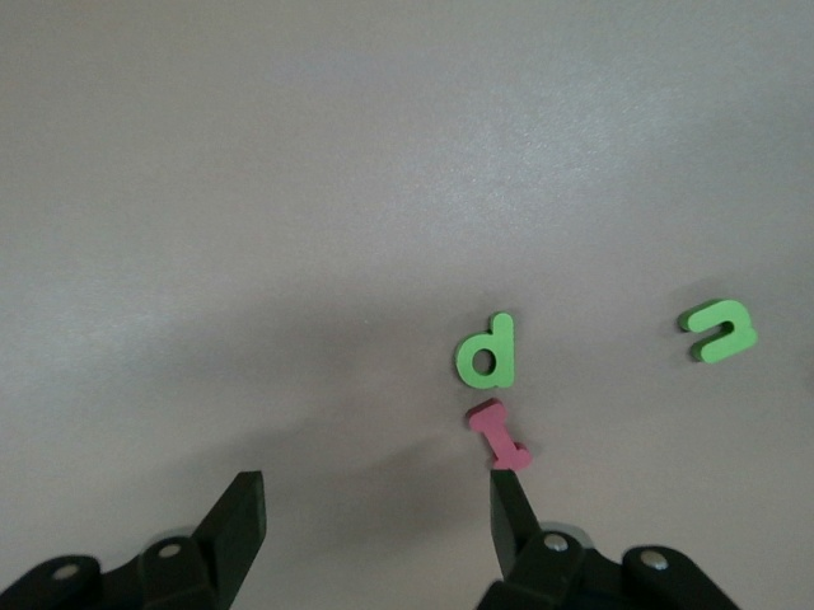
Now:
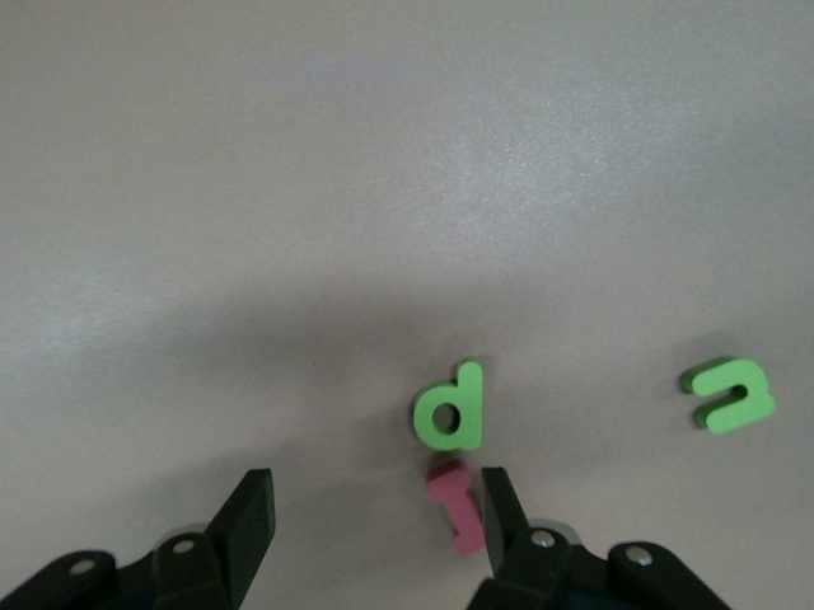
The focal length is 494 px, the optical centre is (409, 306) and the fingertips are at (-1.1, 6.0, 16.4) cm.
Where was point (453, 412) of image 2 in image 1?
[490, 356]
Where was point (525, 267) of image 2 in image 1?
[544, 232]
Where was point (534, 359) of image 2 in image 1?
[556, 308]
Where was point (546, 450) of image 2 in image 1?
[568, 386]
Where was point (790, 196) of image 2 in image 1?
[763, 162]
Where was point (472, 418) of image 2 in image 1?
[506, 361]
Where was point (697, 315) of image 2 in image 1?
[690, 266]
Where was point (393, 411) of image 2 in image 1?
[438, 358]
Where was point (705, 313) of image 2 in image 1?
[696, 263]
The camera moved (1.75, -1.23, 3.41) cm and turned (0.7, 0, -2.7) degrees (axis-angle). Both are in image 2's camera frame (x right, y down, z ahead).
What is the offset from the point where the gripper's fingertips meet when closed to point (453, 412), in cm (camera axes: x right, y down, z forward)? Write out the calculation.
In image 1: (490, 356)
Lens distortion: small
Without the rotation = (490, 356) rotated by (-0.7, 0, 2.7) degrees = (488, 366)
Shift in y = 366 - 412 = -46 px
Pixels from centre = 366 - 306 = 60 px
Depth = (focal length × move down - pixels from centre × move ahead) / shift = (494 × (-1.23) - 60 × 3.41) / (-46) = (-607.62 - 204.6) / (-46) = -812.22 / (-46) = 17.7 cm
Right of the camera = (x - centre x) × depth / focal length = (453 - 409) × 17.7 / 494 = 1.6 cm
Down from the camera = (y - centre y) × depth / focal length = (412 - 306) × 17.7 / 494 = 3.8 cm
Offset = (right, down, depth) - fingertips = (1.6, 3.8, 17.7) - (-1.1, 6.0, 16.4) = (2.7, -2.2, 1.3) cm
Would the fingertips close on that exact spot? no
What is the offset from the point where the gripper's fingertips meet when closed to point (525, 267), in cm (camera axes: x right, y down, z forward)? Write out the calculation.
In image 1: (544, 232)
Lens distortion: small
Without the rotation = (544, 232) rotated by (-0.7, 0, 2.7) degrees = (547, 245)
Shift in x = 547 - 525 = 22 px
Pixels from centre = 547 - 409 = 138 px
Depth = (focal length × move right - pixels from centre × move ahead) / shift = (494 × 1.75 - 138 × 3.41) / 22 = (864.5 - 470.58) / 22 = 393.92 / 22 = 17.9 cm
Right of the camera = (x - centre x) × depth / focal length = (525 - 409) × 17.9 / 494 = 4.2 cm
Down from the camera = (y - centre y) × depth / focal length = (267 - 306) × 17.9 / 494 = -1.4 cm
Offset = (right, down, depth) - fingertips = (4.2, -1.4, 17.9) - (-1.1, 6.0, 16.4) = (5.3, -7.4, 1.5) cm
Would the fingertips close on that exact spot? no
